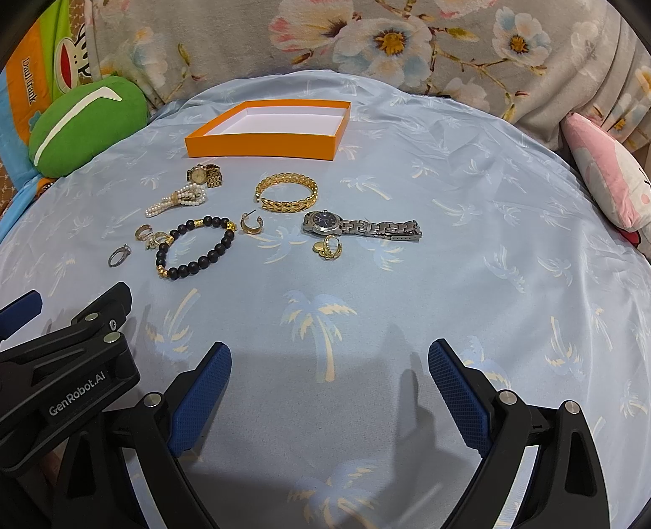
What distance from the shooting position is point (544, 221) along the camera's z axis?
9.59 inches

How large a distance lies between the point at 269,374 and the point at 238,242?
4.18 inches

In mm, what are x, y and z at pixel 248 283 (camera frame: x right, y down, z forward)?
(-50, 12, 163)

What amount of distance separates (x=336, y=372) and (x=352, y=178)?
0.203 metres

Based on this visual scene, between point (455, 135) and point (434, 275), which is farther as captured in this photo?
point (455, 135)

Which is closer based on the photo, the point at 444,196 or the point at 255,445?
the point at 255,445

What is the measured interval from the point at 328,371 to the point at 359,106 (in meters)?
0.472

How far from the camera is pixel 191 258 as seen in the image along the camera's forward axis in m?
0.176

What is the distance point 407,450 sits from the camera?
9.6 cm

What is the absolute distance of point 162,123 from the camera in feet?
1.371

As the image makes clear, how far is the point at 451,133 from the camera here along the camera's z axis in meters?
0.375

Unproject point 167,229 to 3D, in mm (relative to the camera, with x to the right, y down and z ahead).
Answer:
(-140, -32, 199)

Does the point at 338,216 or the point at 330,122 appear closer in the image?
the point at 338,216

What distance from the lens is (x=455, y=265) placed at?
180 millimetres

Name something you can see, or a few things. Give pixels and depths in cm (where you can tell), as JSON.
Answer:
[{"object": "silver watch", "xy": [360, 225], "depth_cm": 19.9}, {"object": "empty orange box", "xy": [261, 146], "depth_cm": 29.0}, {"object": "pink plush pillow", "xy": [614, 189]}]

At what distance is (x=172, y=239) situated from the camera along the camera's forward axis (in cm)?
18.4

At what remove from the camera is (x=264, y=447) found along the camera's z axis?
0.096 m

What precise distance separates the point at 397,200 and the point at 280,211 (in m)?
0.110
